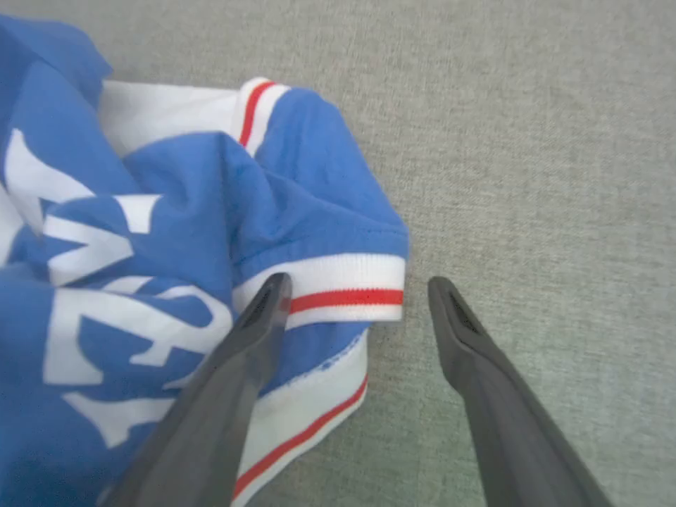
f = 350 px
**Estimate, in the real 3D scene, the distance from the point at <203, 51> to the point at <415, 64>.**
Approximately 3.9 inches.

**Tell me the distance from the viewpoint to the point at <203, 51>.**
Approximately 6.4 inches.

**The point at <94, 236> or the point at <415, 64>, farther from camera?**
The point at <415, 64>.

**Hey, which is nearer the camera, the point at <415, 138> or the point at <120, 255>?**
The point at <120, 255>.

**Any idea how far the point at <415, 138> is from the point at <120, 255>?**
Approximately 4.3 inches.

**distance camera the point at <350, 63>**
Approximately 5.9 inches.

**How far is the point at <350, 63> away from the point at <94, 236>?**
Approximately 4.7 inches.

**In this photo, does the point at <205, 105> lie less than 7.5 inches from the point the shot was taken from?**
Yes.

